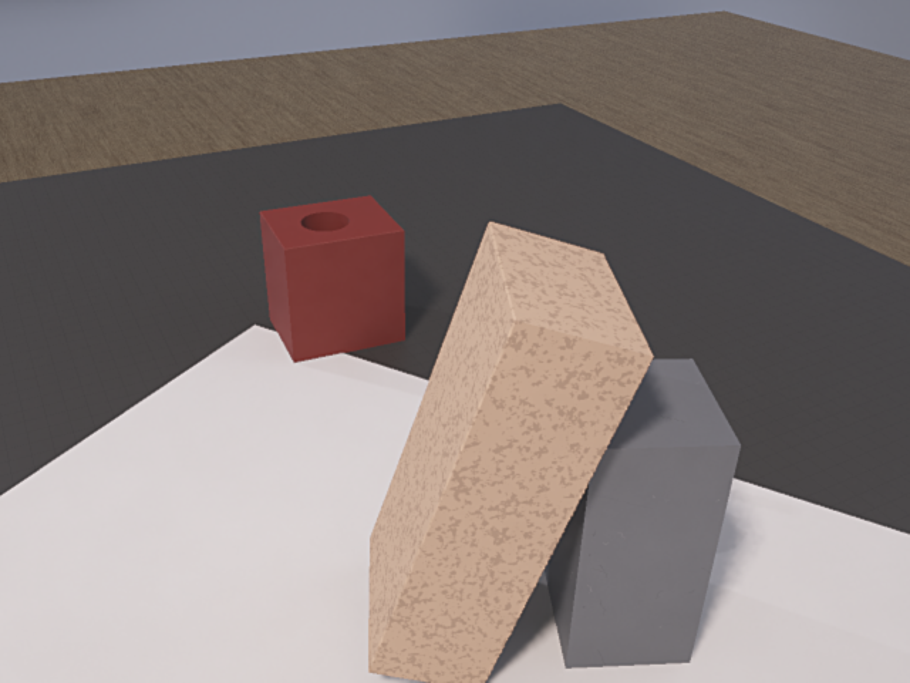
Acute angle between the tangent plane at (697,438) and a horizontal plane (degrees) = 1
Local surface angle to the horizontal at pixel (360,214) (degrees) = 0
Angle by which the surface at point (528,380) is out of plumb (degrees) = 0
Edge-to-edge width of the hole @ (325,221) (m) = 0.026
